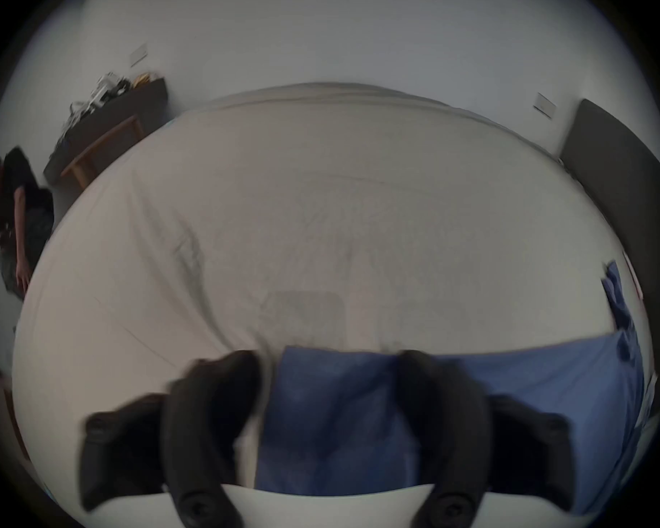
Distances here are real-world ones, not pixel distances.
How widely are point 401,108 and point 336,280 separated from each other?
601 millimetres

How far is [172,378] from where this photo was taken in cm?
9.2

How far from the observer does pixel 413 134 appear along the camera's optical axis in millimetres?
323

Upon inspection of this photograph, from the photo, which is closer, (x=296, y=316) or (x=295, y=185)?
(x=296, y=316)

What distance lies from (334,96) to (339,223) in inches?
22.65

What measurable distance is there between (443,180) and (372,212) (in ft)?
0.44

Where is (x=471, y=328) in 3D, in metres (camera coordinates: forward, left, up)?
(0.120, -0.101, -0.046)

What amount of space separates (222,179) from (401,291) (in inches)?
8.95

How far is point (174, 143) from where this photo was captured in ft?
1.03

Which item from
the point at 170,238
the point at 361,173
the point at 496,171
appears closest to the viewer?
the point at 170,238

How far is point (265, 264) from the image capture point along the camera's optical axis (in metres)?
0.14

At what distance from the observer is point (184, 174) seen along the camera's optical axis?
0.22 meters

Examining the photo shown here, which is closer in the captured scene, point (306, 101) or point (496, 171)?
point (496, 171)

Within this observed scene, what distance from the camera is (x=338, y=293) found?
134 millimetres

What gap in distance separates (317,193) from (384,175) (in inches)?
3.47

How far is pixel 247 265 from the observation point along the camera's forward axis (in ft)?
0.47

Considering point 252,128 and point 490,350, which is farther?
point 252,128

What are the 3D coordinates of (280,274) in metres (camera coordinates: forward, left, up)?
(0.140, 0.034, -0.007)

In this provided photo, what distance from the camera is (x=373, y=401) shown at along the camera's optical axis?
0.328 feet

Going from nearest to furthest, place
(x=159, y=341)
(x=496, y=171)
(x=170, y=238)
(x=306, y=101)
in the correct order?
(x=159, y=341), (x=170, y=238), (x=496, y=171), (x=306, y=101)

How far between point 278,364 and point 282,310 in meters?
0.04

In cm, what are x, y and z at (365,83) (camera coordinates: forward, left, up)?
(65.4, -15.7, 78.0)

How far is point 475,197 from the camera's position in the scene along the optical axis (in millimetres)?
213
